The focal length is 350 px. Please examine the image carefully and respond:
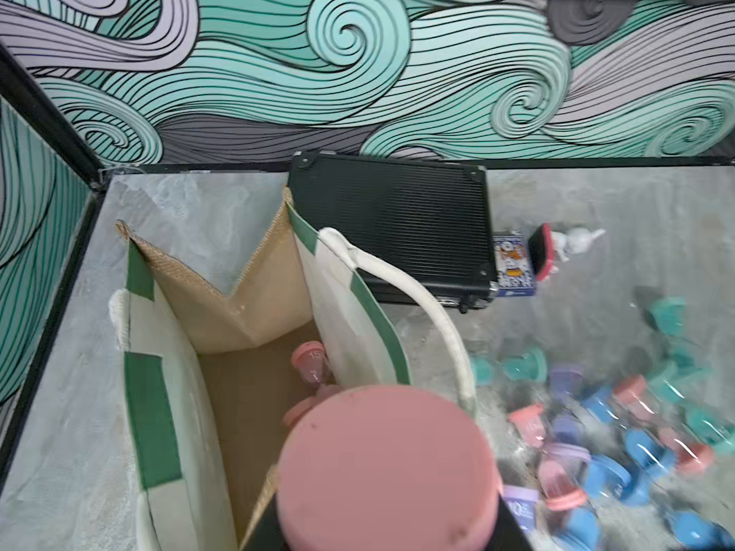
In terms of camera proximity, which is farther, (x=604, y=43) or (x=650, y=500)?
(x=604, y=43)

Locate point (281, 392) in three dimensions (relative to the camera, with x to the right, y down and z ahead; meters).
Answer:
(-0.102, 0.132, 0.424)

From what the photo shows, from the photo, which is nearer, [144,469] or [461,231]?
[144,469]

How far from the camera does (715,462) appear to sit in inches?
16.33

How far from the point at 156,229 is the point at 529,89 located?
609mm

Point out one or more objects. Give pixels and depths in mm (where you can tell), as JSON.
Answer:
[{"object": "pink hourglass", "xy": [385, 481]}, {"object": "card box", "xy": [514, 265], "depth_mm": 504}, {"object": "flat black case", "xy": [397, 228], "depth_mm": 476}]

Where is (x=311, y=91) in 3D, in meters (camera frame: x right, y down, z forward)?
(-0.082, -0.257, 0.521)

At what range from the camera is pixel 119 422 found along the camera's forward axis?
1.386ft

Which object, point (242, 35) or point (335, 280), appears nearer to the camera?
point (335, 280)

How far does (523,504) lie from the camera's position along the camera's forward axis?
384 mm

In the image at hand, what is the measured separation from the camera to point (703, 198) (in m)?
0.591

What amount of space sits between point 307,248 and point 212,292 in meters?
0.078

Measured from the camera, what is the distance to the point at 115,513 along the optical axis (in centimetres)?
38.5

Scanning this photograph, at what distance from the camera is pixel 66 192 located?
22.37 inches

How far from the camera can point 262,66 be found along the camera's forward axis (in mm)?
486

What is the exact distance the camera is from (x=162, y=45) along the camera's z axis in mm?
457

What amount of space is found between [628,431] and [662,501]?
0.078m

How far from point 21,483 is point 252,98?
20.43 inches
